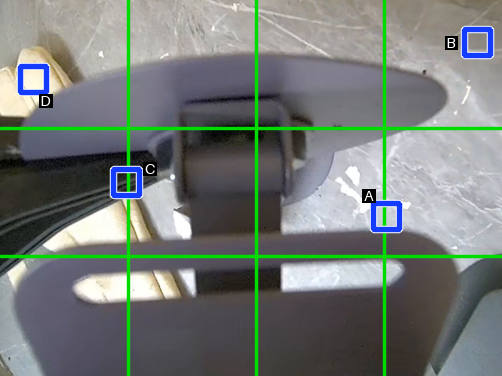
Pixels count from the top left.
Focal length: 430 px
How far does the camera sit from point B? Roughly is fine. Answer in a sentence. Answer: The distance from the camera to point B is 216 millimeters.
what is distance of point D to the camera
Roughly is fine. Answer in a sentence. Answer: The camera's distance to point D comes out to 301 millimeters.
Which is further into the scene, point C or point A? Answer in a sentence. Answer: Checking point C against point A, the farther from the camera turns out to be point A.
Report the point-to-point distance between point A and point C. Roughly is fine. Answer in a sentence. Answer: Between point A and point C, the distance is 173 millimeters.
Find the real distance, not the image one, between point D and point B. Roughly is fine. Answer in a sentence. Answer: As the crow flies, point D to point B is 285 millimeters.
